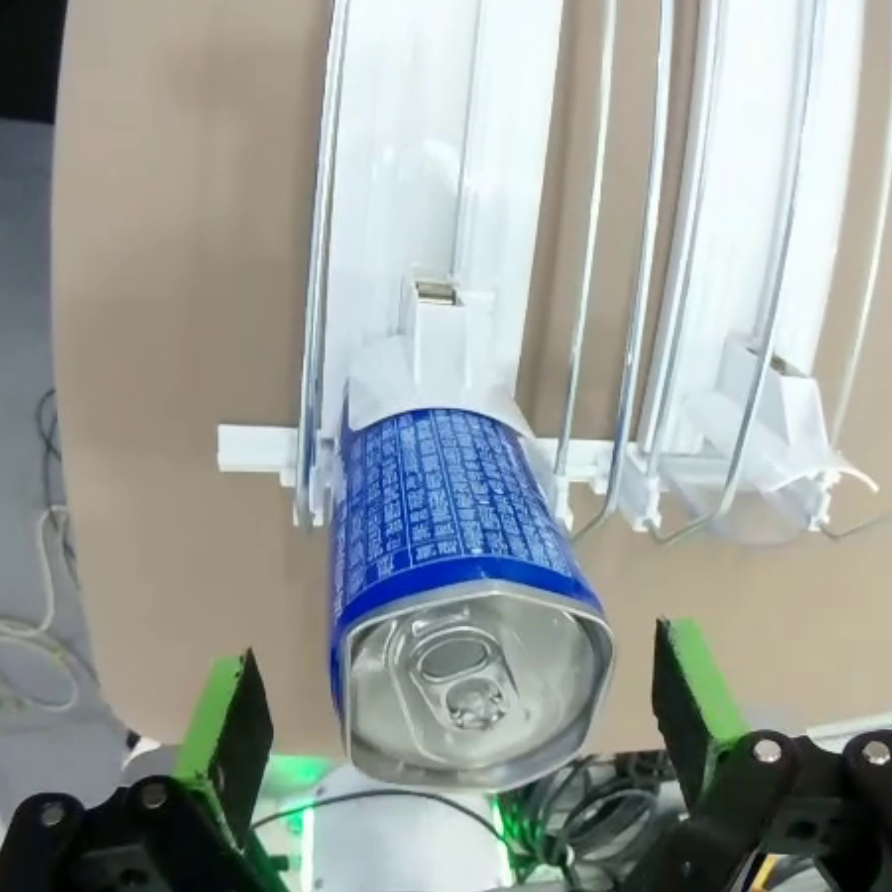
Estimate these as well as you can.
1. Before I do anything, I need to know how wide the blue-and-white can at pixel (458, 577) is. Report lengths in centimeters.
Looks like 4.6cm.
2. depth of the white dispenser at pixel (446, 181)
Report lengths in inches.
I'd estimate 8.3in.
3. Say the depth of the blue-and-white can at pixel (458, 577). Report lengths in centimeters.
Roughly 11.2cm.
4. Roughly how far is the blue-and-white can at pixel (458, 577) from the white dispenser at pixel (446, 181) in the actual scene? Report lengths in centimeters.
~14.4cm
